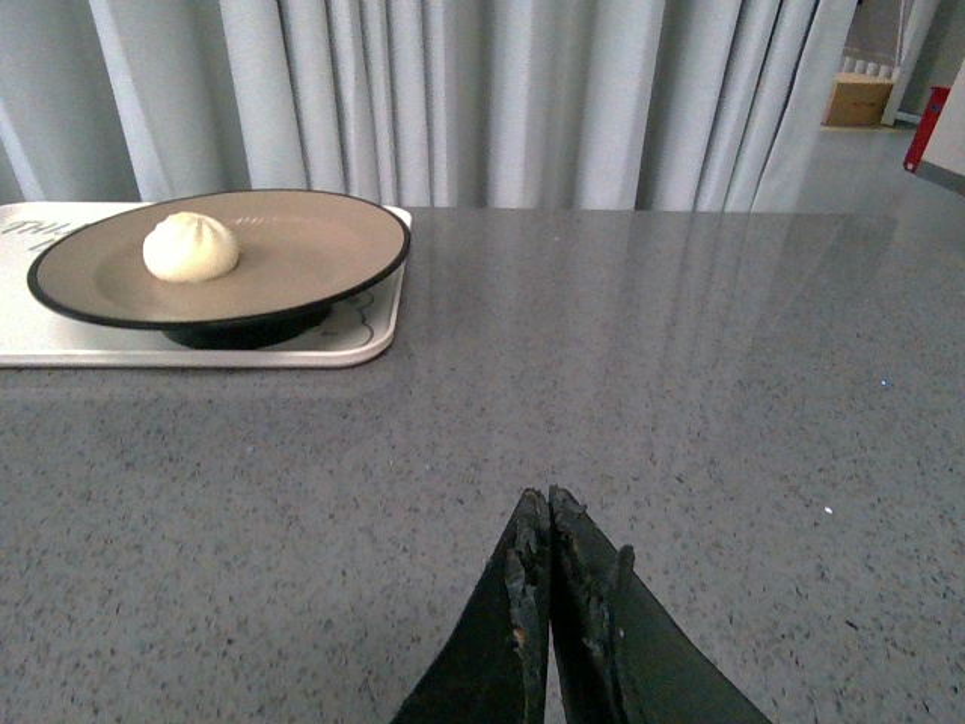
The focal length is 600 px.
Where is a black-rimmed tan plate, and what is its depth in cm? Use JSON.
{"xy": [300, 249], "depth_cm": 45.3}
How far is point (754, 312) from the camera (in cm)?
44.1
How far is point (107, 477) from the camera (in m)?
0.28
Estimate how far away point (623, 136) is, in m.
0.59
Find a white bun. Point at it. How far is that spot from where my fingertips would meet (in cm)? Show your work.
Where the fingertips would meet: at (530, 504), depth ≈ 10.0 cm
White bun: at (192, 246), depth ≈ 38.8 cm
Forward = object depth - fingertip depth = 38.8 - 10.0 = 28.8 cm
Right of the fingertips ≈ -19.7 cm
Down from the fingertips ≈ -10.2 cm
Distance = √(forward² + right² + down²) = √(28.8² + (-19.7)² + (-10.2)²) = 36.4 cm
